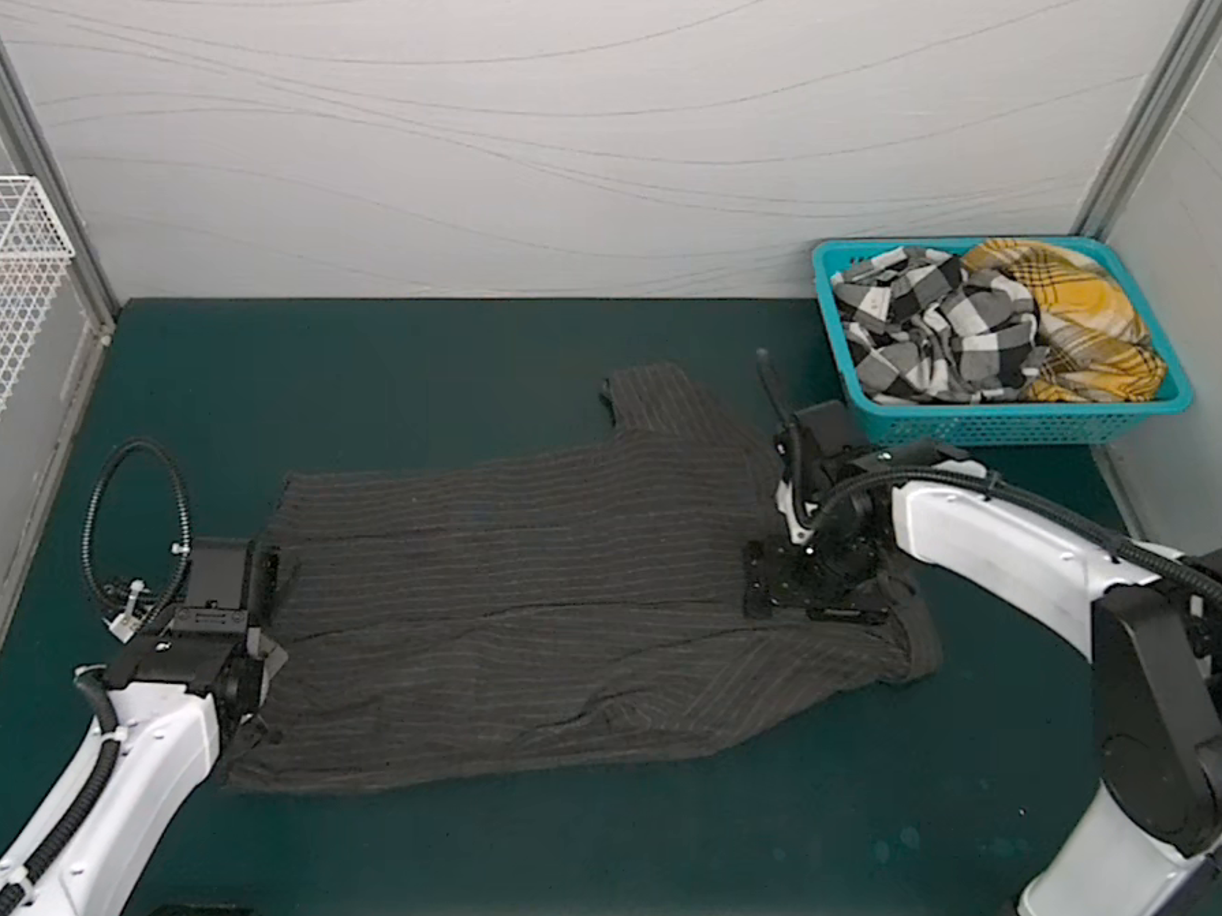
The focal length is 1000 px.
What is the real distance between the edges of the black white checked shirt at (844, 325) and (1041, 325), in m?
0.200
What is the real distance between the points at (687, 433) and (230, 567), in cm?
55.1
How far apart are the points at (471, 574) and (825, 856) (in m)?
0.407
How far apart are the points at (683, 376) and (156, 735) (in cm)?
69.6
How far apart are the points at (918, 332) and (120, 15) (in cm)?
90.0
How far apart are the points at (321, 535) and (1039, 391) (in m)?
0.783
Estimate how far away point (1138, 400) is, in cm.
103.6
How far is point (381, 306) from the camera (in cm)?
124.7
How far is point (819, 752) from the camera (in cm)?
90.2
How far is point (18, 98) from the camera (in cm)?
103.4
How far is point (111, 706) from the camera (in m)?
0.568
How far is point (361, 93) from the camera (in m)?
1.049
